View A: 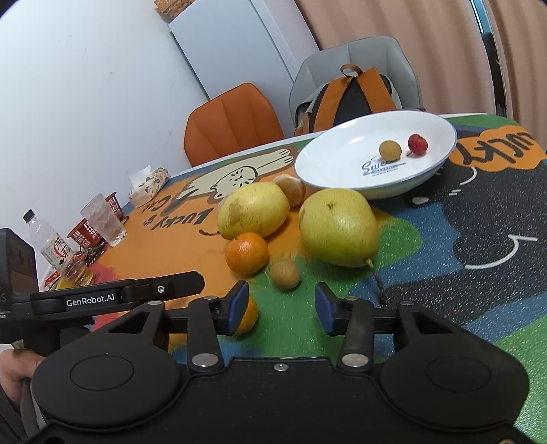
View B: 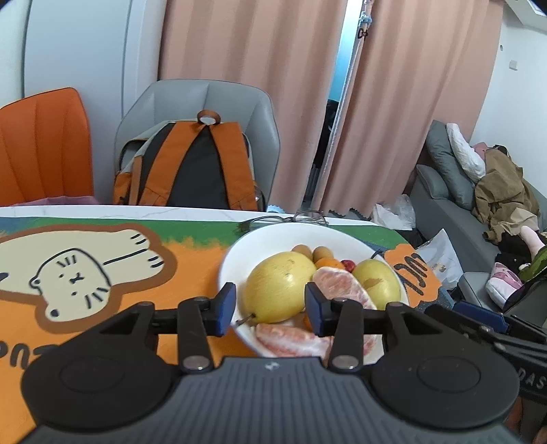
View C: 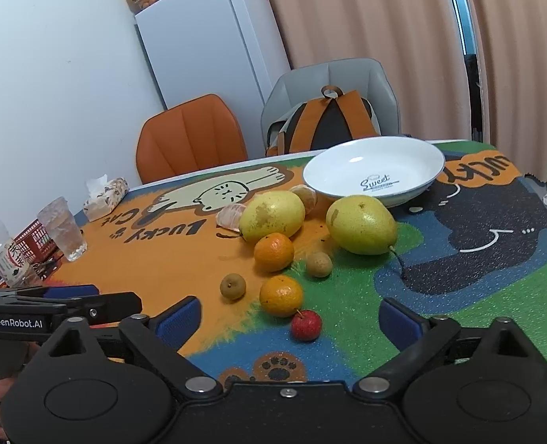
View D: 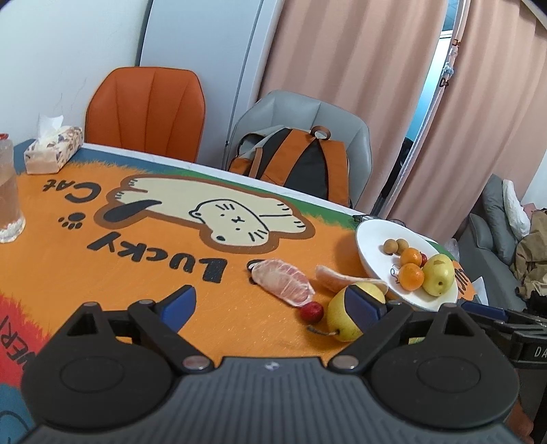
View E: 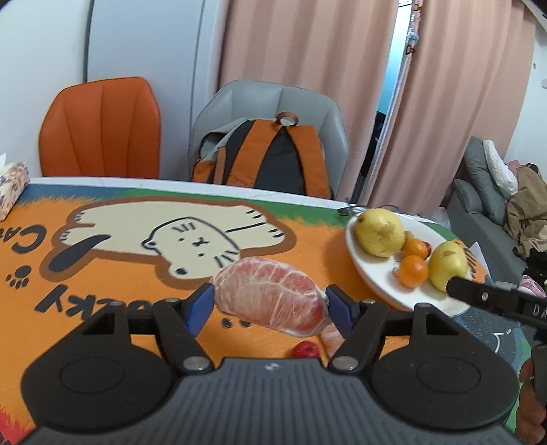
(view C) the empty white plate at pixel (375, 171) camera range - 44.0 centimetres
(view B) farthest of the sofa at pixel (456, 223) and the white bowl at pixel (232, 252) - the sofa
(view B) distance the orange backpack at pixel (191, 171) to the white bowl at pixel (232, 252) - 36.7 centimetres
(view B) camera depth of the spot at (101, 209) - 33.8 centimetres
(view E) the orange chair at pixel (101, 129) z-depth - 72.2 centimetres
